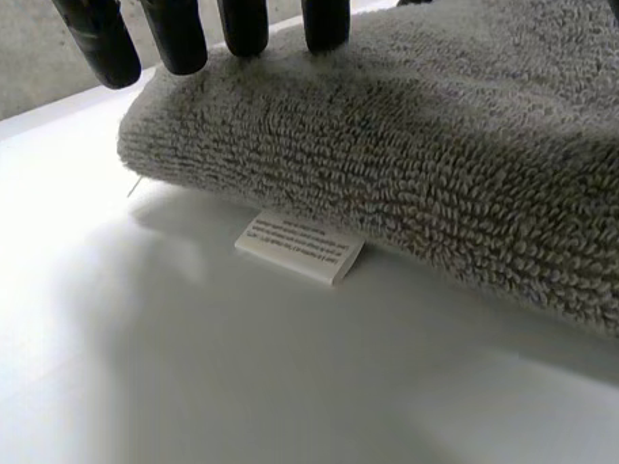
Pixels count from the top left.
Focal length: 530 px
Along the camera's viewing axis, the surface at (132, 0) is 638 millimetres out.
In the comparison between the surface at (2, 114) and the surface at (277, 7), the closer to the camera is the surface at (2, 114).
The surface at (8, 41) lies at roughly 579 millimetres from the camera.
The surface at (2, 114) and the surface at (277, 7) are 380 millimetres apart.
